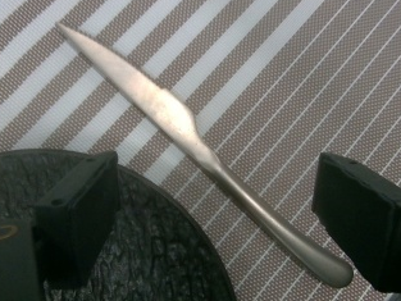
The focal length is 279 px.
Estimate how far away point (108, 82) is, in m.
0.172
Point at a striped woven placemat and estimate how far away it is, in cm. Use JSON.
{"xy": [331, 77], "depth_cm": 18.0}
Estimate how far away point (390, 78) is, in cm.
18.2
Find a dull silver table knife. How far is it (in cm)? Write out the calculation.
Location: (201, 152)
Edge pixels: (87, 35), (345, 284)
Size in pixels = √((345 - 87)² + (284 - 35)²) = 359 px
Real size ≈ 21.7 cm
Distance from the camera = focal length × real size / size in pixels = 279 × 21.7 / 359 = 16.9 cm
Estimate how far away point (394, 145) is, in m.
0.178
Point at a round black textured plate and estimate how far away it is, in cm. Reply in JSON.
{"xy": [149, 240], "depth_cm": 14.8}
